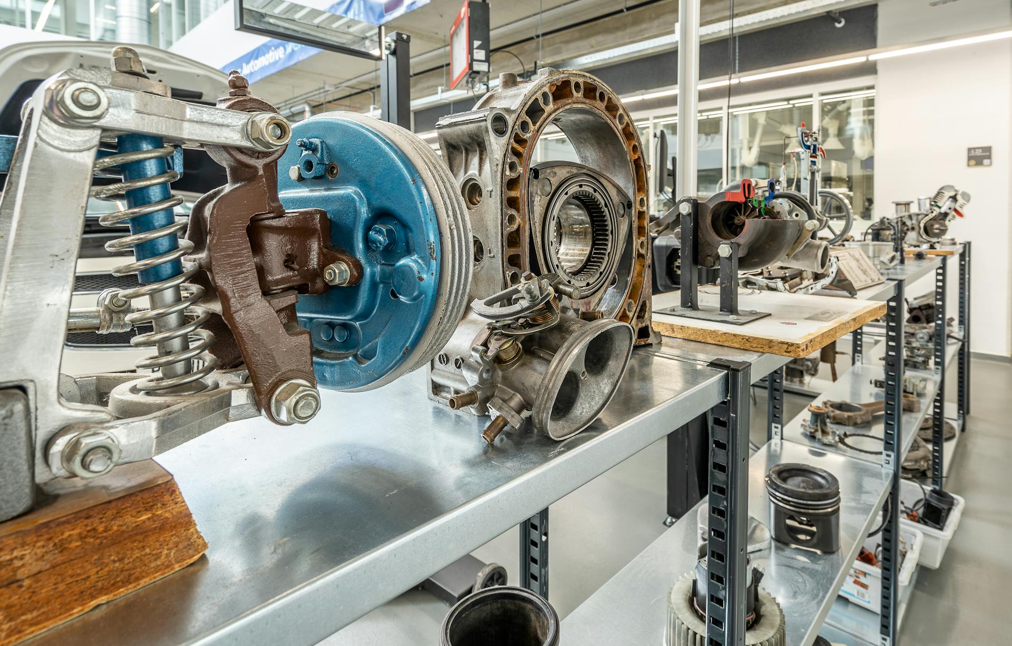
Query: Could you tell me how long the blue brake drum is in the real world (m)? No need to be exact.
Result: About 0.25m.
Query: I need the width of the white plastic bin seen at (930, 533). [m] No need to be exact.
Result: My estimate is 0.25m.
Query: Measure the straight-line distance from the blue brake drum seen at (386, 242) to the white plastic bin seen at (930, 533). [m] No need to be exact.
Result: Straight line: 2.02m.
